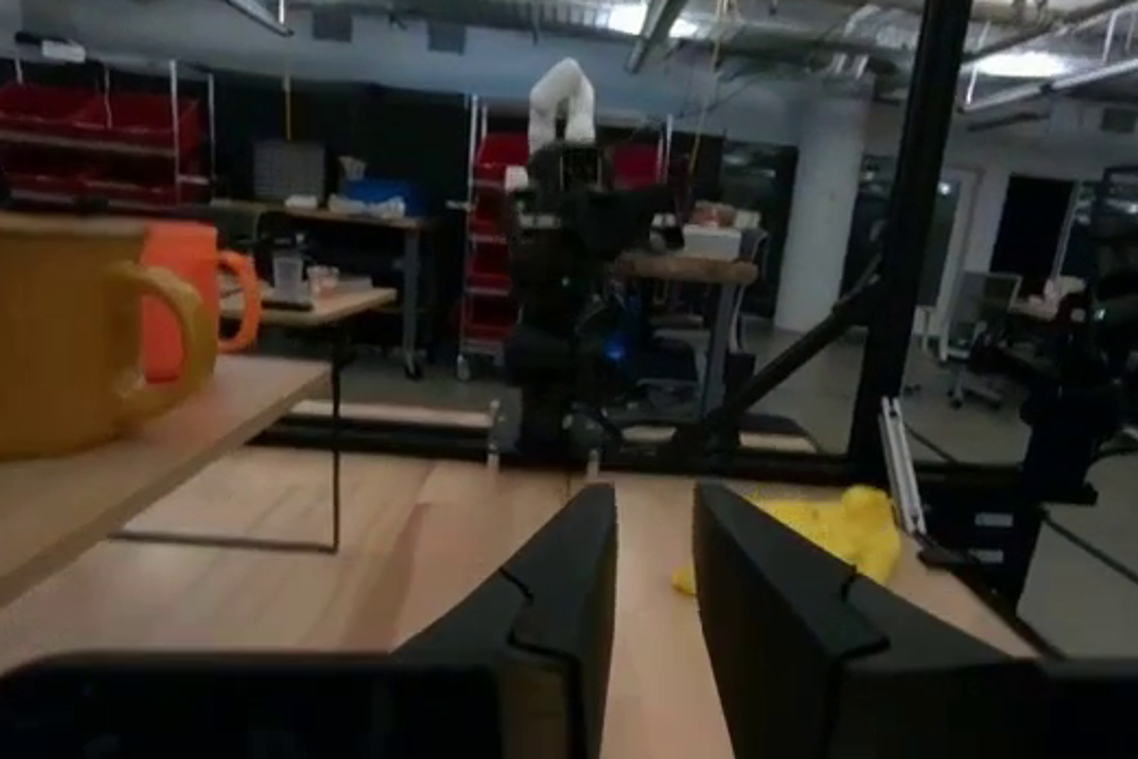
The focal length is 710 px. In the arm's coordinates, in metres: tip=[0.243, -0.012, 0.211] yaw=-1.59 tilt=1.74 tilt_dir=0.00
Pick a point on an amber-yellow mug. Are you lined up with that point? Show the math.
Amber-yellow mug: at (22, 284)
Spot straight below the gripper: below the image
Gap right in the image ≈ -0.244 m
Gap up in the image ≈ 0.177 m
Image right, in the arm's axes = (cos(yaw), sin(yaw)) = (cos(-1.59), sin(-1.59)) = (-0.019, -1.000)
Image up, in the arm's axes = (-sin(yaw), cos(yaw)) = (1.000, -0.019)
Move = gap right × image right + gap up × image up = -0.244 × (-0.019, -1.000) + 0.177 × (1.000, -0.019) = (0.182, 0.241) m
New position = tip + move = (0.243, -0.012) + (0.182, 0.241) = (0.425, 0.229) m
Length of the move = √(0.182² + 0.241²) = 0.302 m
Lined up (within 0.02 m)? 0.302 ≥ 0.02, so no
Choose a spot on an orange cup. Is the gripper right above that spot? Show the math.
Orange cup: at (184, 243)
Spot straight below the gripper: below the image
Gap right in the image ≈ -0.271 m
Gap up in the image ≈ 0.334 m
Image right, in the arm's axes = (cos(yaw), sin(yaw)) = (cos(-1.59), sin(-1.59)) = (-0.019, -1.000)
Image up, in the arm's axes = (-sin(yaw), cos(yaw)) = (1.000, -0.019)
Move = gap right × image right + gap up × image up = -0.271 × (-0.019, -1.000) + 0.334 × (1.000, -0.019) = (0.339, 0.265) m
New position = tip + move = (0.243, -0.012) + (0.339, 0.265) = (0.582, 0.253) m
Length of the move = √(0.339² + 0.265²) = 0.430 m
Lined up (within 0.02 m)? 0.430 ≥ 0.02, so no
